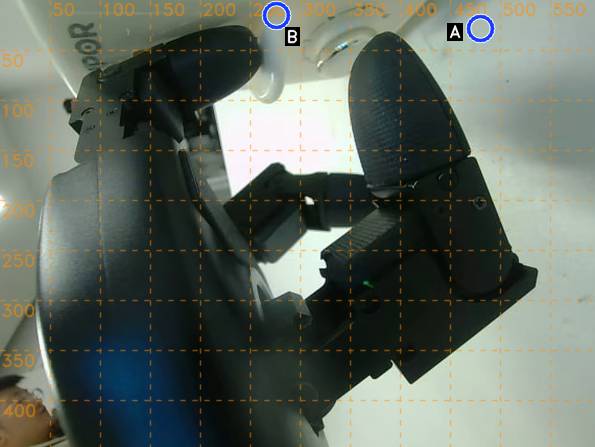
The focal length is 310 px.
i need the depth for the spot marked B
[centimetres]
Roughly 12.3 centimetres
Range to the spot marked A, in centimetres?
Roughly 14.5 centimetres
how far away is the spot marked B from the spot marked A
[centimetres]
Roughly 9.6 centimetres
